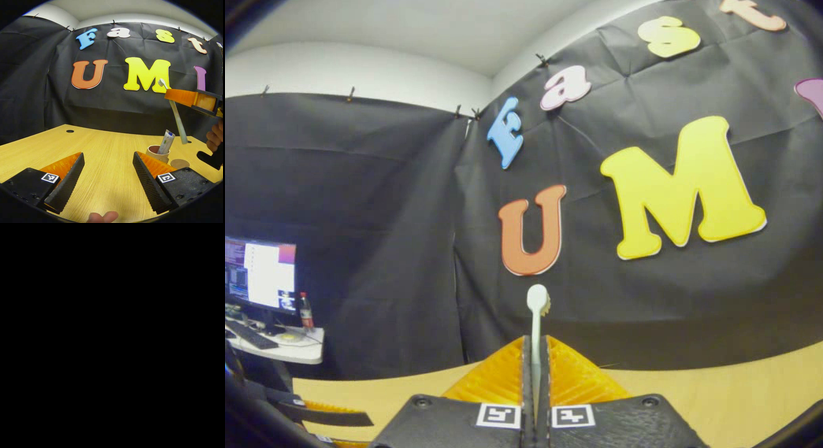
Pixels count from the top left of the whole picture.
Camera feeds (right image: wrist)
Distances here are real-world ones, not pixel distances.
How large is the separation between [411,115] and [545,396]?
5.537 feet

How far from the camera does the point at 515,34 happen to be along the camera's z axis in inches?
67.14

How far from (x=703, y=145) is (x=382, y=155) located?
4.731 feet

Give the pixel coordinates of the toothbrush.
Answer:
[537, 326]

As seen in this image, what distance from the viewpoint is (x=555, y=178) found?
0.888 m

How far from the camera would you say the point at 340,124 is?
3.404 ft

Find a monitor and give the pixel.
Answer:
(258,273)

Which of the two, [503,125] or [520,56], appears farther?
[520,56]

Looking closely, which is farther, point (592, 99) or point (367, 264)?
point (367, 264)

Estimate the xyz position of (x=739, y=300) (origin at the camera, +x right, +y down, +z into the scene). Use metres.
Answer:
(0.446, 0.183, 0.359)

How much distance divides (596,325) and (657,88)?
32.03 inches

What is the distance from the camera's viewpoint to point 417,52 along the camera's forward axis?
1.663 meters

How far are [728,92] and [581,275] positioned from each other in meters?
0.737

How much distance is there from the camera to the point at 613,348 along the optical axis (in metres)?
0.563

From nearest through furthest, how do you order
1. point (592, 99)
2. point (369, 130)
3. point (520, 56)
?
point (592, 99) → point (369, 130) → point (520, 56)

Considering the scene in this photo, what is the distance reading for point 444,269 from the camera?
1277 millimetres

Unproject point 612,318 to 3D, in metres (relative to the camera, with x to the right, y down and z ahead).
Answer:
(0.228, 0.282, 0.591)

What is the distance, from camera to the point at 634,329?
1.756ft

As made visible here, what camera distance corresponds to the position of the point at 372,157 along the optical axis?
116.2 centimetres
